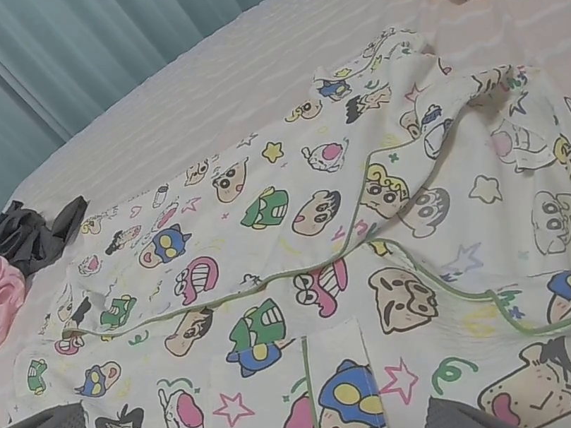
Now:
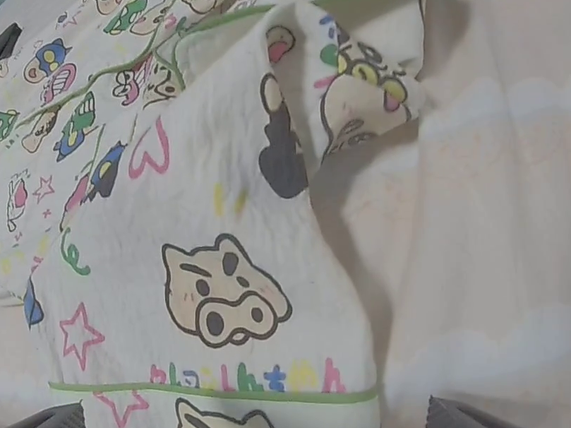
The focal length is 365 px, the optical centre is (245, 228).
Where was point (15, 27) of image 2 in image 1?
[81, 200]
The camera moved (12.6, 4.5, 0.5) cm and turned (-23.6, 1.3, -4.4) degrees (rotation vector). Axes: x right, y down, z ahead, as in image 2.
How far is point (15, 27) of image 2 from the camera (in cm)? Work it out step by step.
Same point in image 1: (81, 200)
Lens distortion: too large to triangulate
Depth ≈ 57.4 cm
